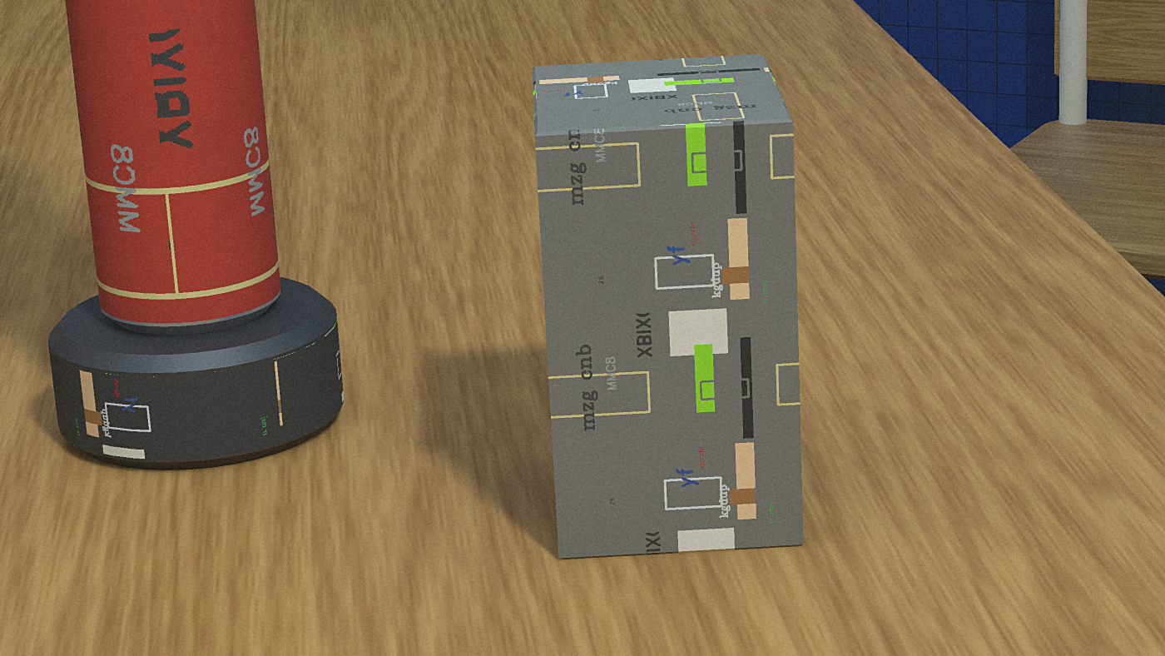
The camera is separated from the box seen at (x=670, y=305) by 650mm.
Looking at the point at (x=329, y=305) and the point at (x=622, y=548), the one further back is the point at (x=329, y=305).
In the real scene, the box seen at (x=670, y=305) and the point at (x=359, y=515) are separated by 115mm, point to point.
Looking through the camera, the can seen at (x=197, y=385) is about 734mm away.
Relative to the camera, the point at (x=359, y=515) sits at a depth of 707mm.
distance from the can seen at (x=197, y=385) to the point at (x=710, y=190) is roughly 175mm
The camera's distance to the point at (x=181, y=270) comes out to 741mm.
